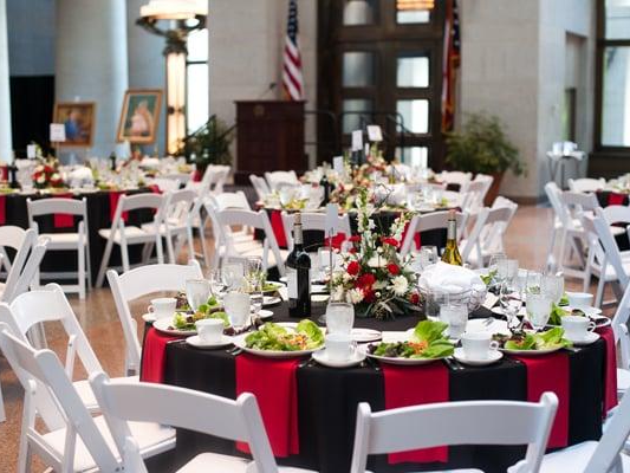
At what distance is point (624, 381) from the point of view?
420 centimetres

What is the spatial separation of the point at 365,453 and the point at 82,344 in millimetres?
1997

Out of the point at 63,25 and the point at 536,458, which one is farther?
the point at 63,25

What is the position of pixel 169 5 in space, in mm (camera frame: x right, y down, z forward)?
(-2423, -3852, 17603)

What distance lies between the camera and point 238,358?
11.2 ft

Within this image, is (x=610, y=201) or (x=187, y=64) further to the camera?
(x=187, y=64)

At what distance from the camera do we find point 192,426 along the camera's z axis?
2620 mm

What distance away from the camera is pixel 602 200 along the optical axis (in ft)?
33.1

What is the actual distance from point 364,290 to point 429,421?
59.0 inches

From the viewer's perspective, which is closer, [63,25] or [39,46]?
[63,25]

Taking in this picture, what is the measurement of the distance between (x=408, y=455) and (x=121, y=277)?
1.64 meters

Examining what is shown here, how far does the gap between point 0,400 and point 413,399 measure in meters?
2.70

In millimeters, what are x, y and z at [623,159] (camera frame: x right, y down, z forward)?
(5634, -1414, 19367)

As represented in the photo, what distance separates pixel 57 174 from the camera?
10016 millimetres

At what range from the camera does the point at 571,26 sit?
18700 mm

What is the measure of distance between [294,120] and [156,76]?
27.0ft

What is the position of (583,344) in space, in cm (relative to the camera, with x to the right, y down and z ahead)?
(90, 36, 355)

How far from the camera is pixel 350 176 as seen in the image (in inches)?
364

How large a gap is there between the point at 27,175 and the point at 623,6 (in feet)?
42.3

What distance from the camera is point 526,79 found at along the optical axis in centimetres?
1733

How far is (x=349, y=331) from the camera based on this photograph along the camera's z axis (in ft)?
11.4

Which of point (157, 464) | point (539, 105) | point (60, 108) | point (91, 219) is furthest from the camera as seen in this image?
point (60, 108)

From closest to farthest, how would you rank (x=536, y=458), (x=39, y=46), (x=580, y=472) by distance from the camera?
(x=536, y=458) → (x=580, y=472) → (x=39, y=46)
